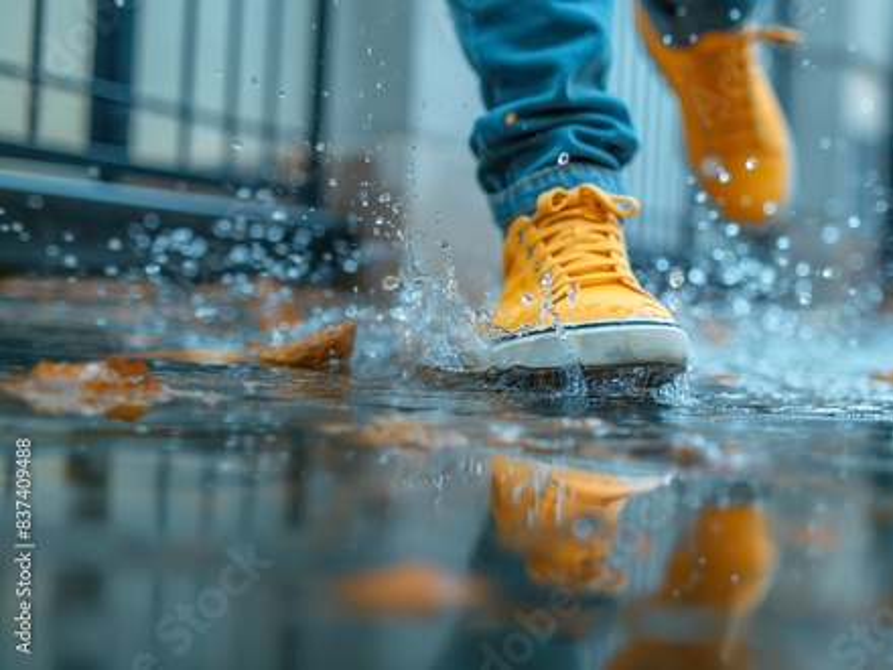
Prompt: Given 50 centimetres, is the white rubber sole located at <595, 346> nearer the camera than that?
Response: No

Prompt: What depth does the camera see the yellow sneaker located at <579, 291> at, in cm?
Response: 115.3 centimetres

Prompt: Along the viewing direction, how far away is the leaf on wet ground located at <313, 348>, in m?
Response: 1.265 metres

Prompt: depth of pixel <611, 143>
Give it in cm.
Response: 127.0 centimetres

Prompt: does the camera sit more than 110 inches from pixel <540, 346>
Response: No

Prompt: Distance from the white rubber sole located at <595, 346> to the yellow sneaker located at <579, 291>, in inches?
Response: 1.9 inches

